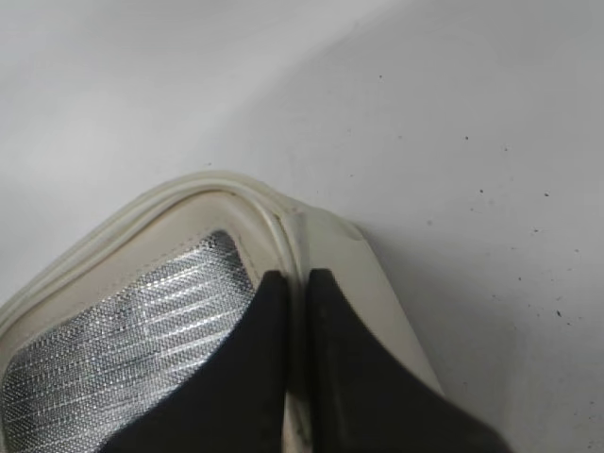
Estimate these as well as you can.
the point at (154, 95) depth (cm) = 33
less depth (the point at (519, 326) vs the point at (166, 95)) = point at (519, 326)
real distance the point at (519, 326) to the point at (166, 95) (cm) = 26
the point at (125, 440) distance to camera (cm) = 6
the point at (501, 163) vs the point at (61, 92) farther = point at (61, 92)
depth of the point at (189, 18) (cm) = 33
